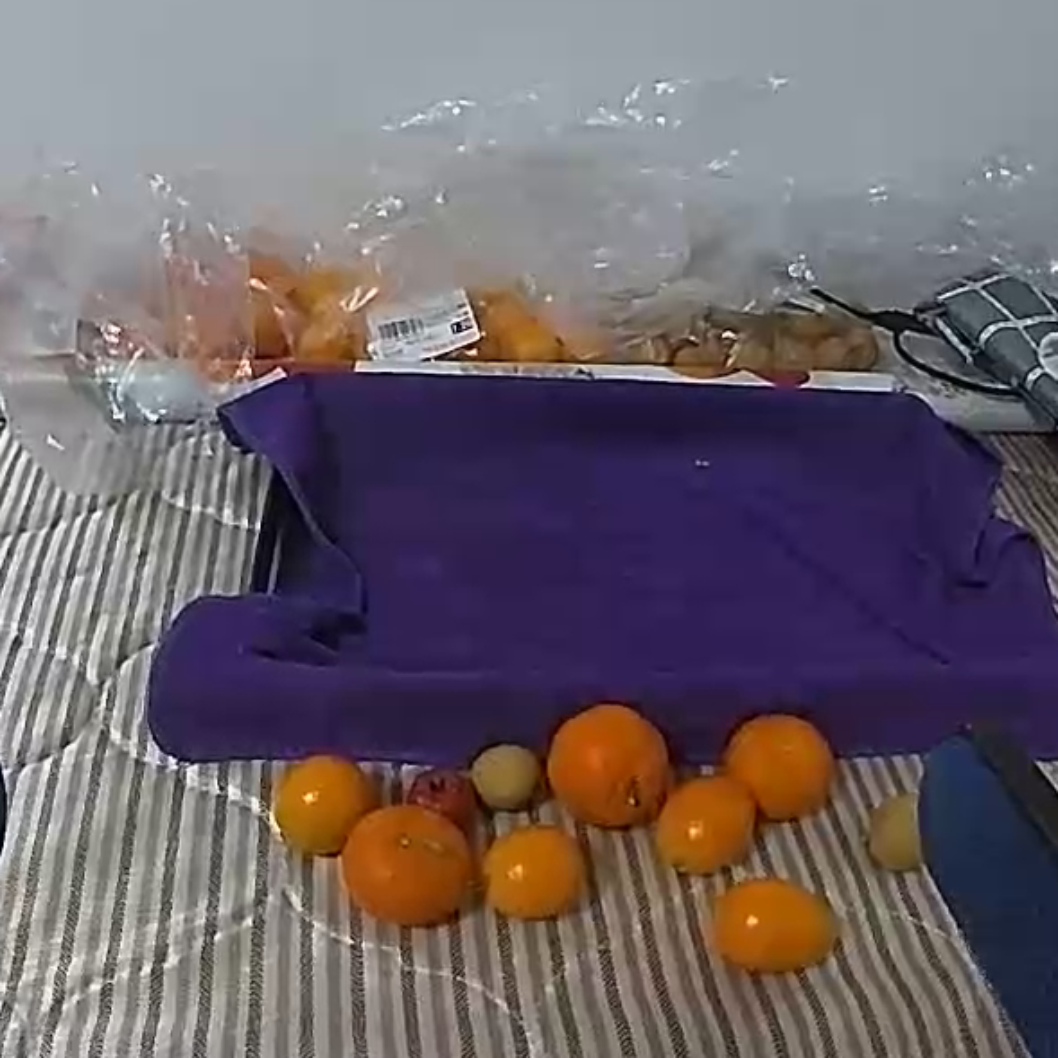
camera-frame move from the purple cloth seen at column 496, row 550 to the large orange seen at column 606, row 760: 3 cm right, 5 cm down and 13 cm back
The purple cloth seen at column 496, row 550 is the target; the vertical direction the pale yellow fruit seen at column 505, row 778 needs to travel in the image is up.
